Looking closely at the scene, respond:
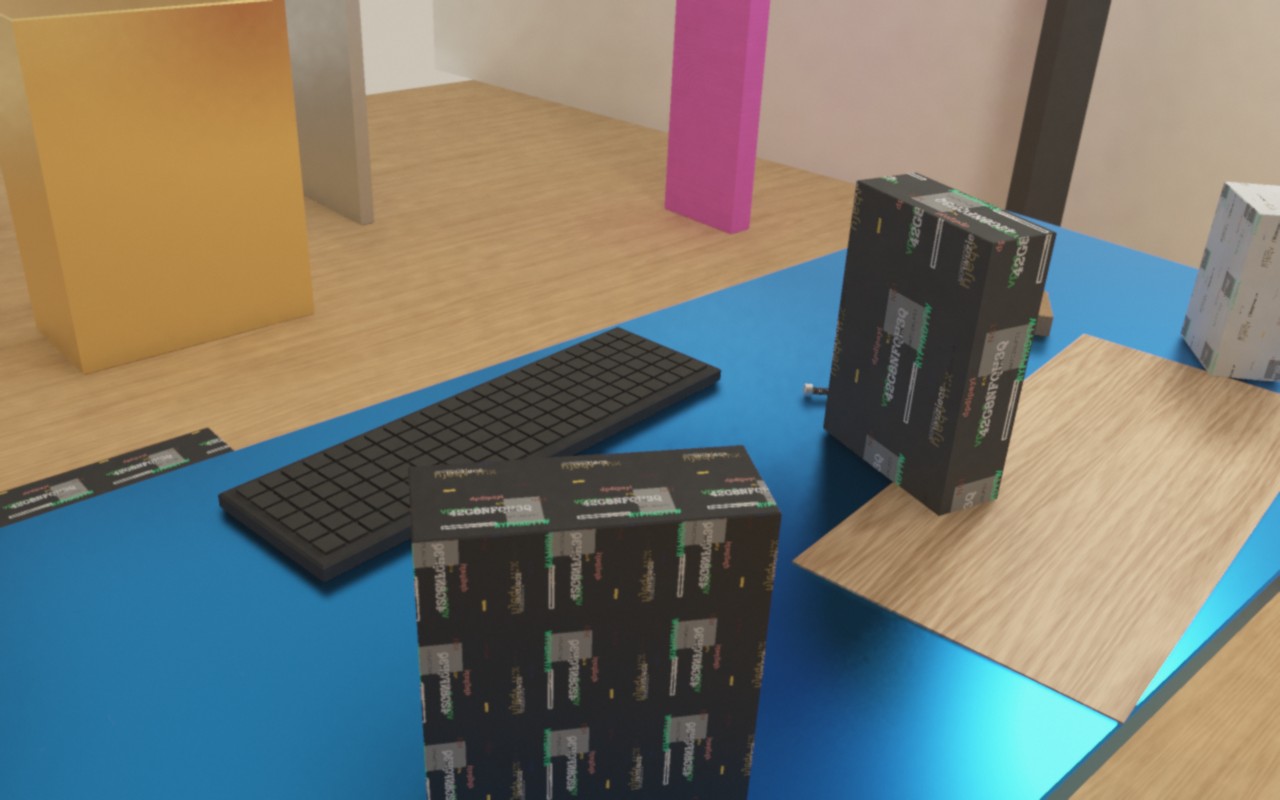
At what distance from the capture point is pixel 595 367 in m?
1.044

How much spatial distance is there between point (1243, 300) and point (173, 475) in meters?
0.959

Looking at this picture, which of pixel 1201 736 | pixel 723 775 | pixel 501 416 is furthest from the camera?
pixel 1201 736

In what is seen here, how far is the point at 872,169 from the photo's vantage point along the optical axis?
4406mm

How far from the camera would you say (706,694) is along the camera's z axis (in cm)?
54.6

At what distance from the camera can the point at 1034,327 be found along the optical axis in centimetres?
83.4

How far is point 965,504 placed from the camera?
2.911 ft

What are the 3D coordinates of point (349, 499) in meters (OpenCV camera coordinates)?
(-0.211, 0.072, 0.836)

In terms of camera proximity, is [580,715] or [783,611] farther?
[783,611]

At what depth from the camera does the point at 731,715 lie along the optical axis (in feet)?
1.824

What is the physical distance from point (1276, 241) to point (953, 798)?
691 millimetres

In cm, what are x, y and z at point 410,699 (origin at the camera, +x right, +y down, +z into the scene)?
(-13.6, 17.7, 68.2)

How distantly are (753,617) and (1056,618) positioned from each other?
338 mm

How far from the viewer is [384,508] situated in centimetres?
82.8

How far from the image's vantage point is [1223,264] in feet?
3.655

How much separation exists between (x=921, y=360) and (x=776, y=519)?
39.5 centimetres

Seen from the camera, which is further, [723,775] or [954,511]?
[954,511]
